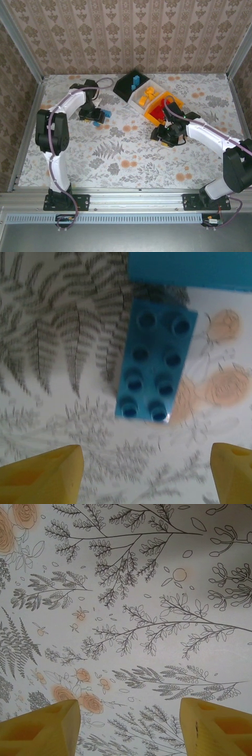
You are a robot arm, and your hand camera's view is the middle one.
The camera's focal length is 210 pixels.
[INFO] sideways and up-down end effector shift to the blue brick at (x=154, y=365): 0.2 inches right, 1.3 inches up
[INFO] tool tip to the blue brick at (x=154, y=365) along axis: 1.0 inches
